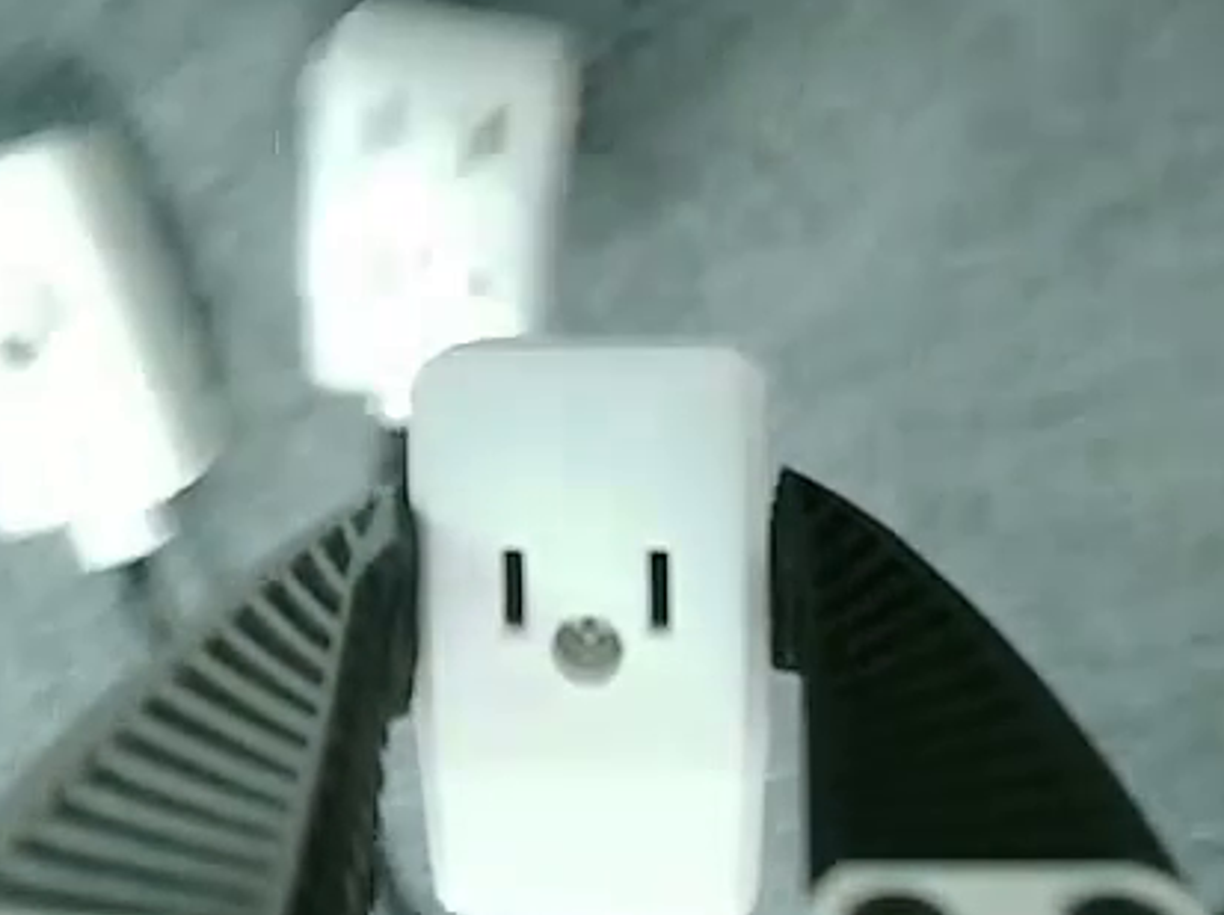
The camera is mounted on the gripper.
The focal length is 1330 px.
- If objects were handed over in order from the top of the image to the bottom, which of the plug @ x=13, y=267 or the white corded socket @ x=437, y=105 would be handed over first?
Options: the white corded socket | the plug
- the white corded socket
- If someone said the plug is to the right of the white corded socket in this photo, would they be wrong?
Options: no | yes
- yes
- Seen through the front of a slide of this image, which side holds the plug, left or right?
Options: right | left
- left
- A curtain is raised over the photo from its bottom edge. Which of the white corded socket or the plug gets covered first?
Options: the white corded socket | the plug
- the plug
